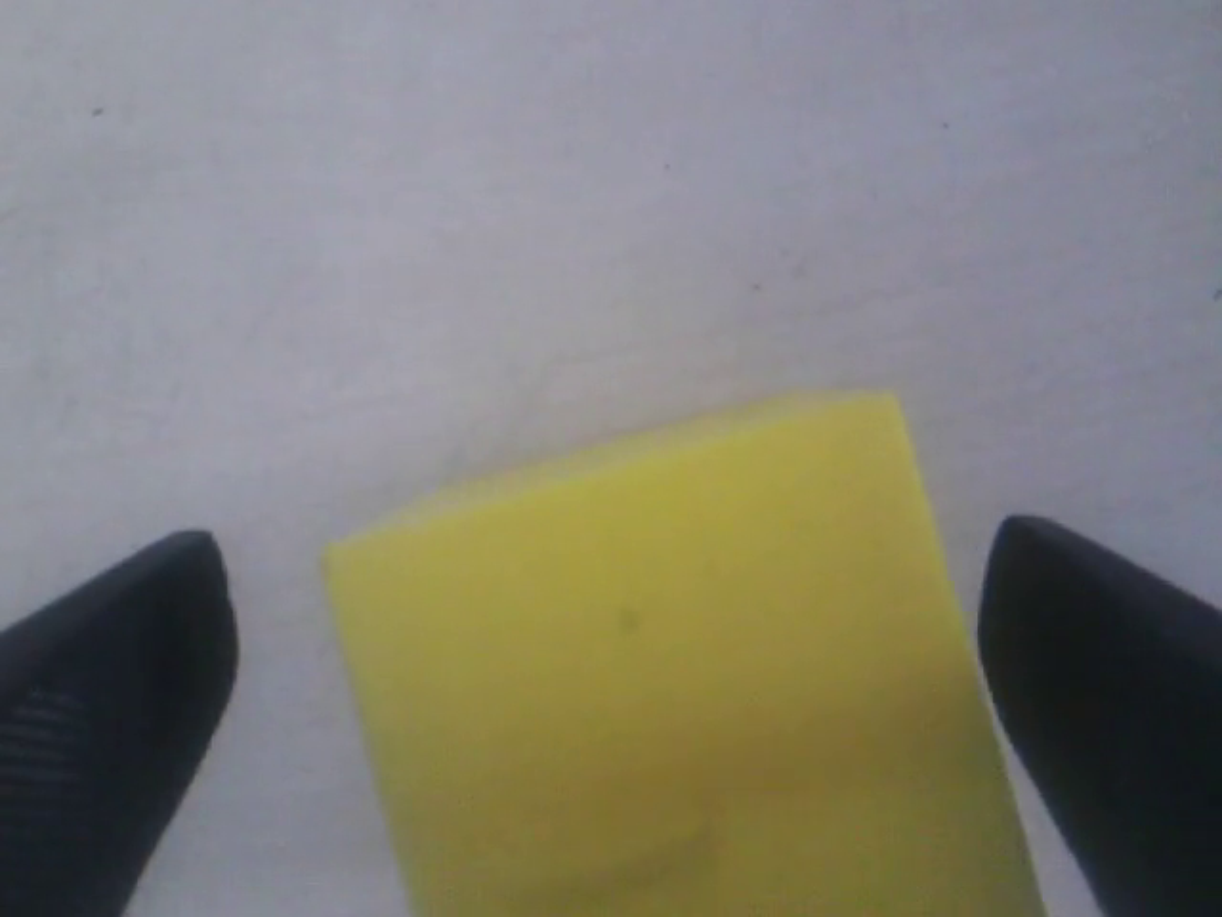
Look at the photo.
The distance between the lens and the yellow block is 9.1 centimeters.
